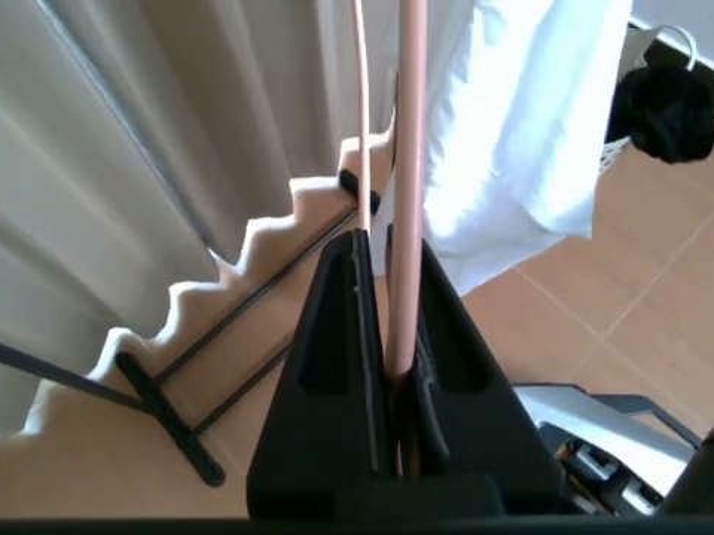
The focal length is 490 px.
Input: Is point [604, 232] farther from the camera than point [18, 57], or is it the other way around?
Output: Point [604, 232]
Input: Point [228, 202]: how much farther than point [259, 80], in m? Roughly is fine.
Output: 0.2 m
Input: Say the depth of point [189, 283]. [m] Roughly is fine.
Output: 1.3 m
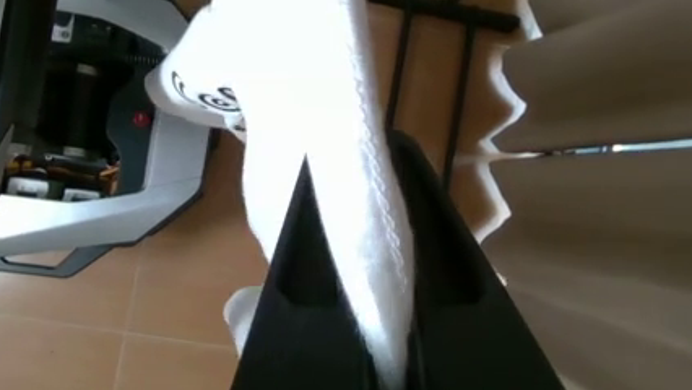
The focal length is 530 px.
Input: Is point [457, 129] farther from the camera than point [640, 278], or is it the other way around?
Output: Point [457, 129]
Input: Point [198, 311]: how much farther than point [670, 31], in m? Roughly is fine.
Output: 0.4 m
Input: Say the depth of point [83, 330]. [m] Roughly is fine.
Output: 1.1 m
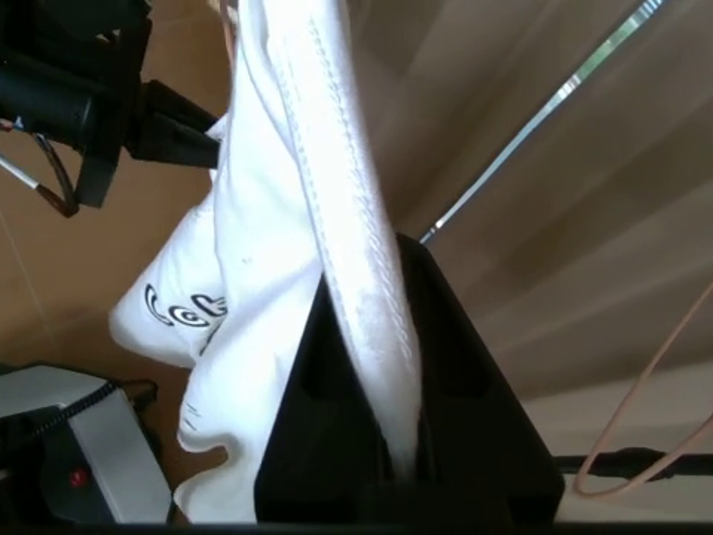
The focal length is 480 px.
Input: Is point [398, 63] farther from the camera than point [77, 355], or is it the other way around?
Output: Point [77, 355]
Input: Point [541, 407]: how much farther than point [676, 430], in m? Roughly is fine.
Output: 0.2 m
Input: Say the depth of point [416, 171]. [m] Roughly is fine.
Output: 1.1 m
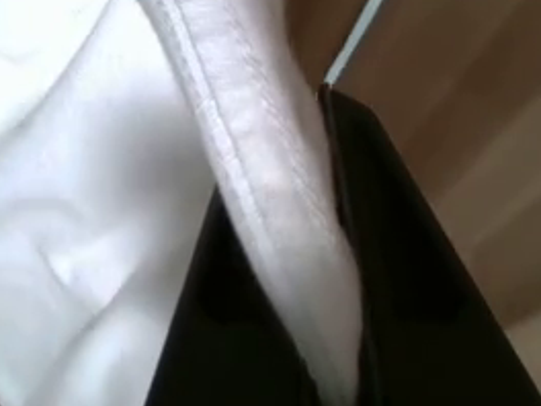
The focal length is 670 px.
Input: Is point [509, 107] farther from the camera than point [464, 222], or is it the other way around?
Output: Point [464, 222]
Input: Say the depth of point [337, 52]. [m] Roughly is fine.
Output: 0.8 m
